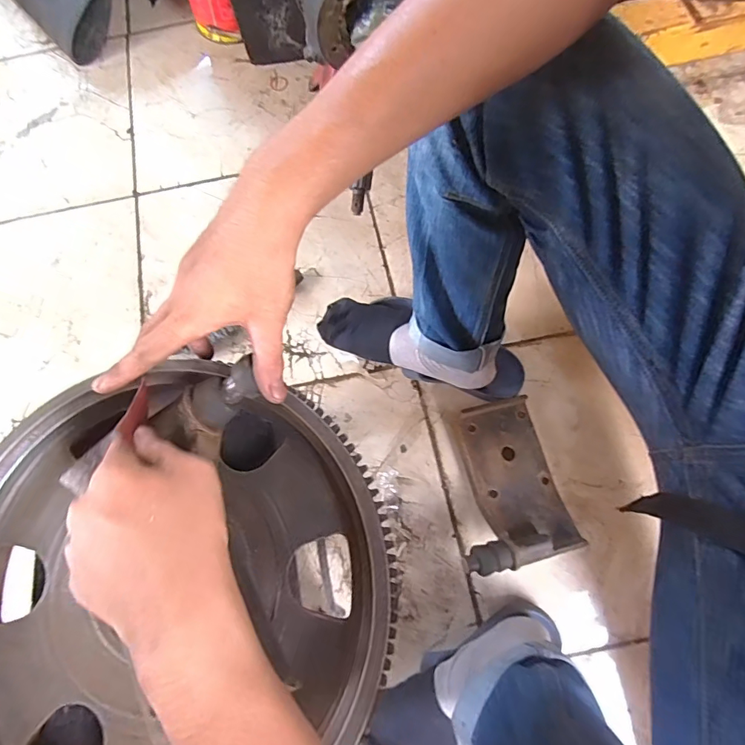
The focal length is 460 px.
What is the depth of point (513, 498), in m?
0.586
